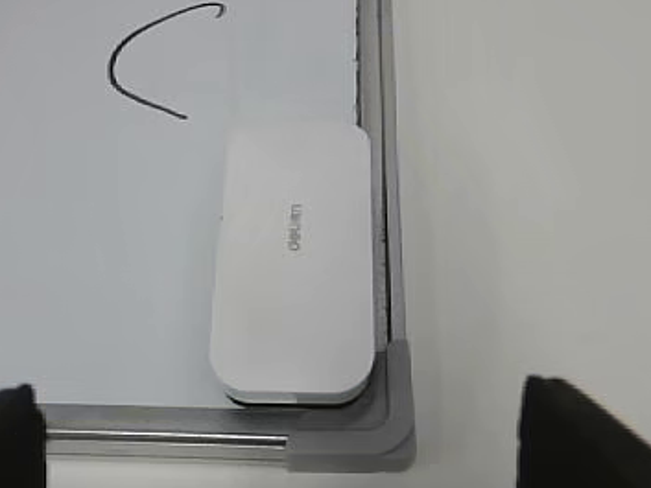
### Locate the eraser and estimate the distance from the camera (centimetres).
(292, 262), 35 centimetres

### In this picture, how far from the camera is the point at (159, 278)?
Estimated at 37 centimetres.

